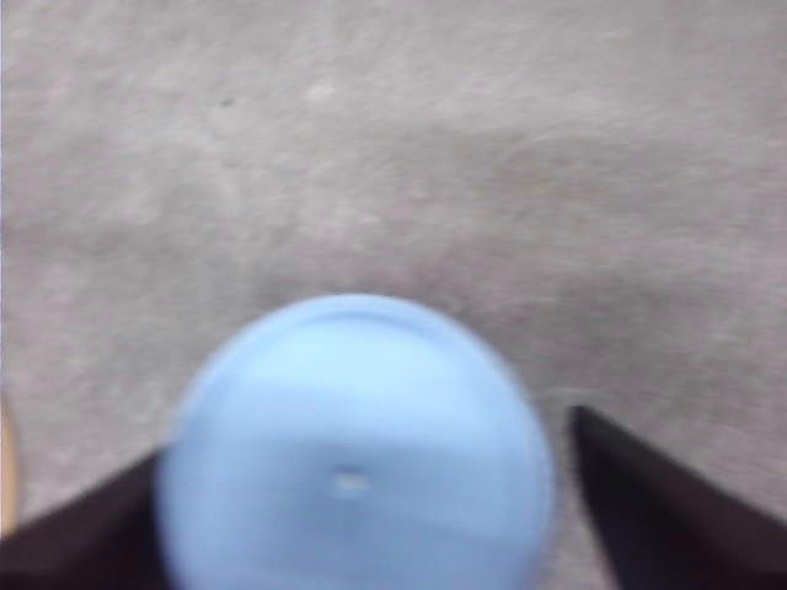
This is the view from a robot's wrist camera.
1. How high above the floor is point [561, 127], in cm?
0.0 centimeters
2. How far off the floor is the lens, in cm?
19.2 centimeters
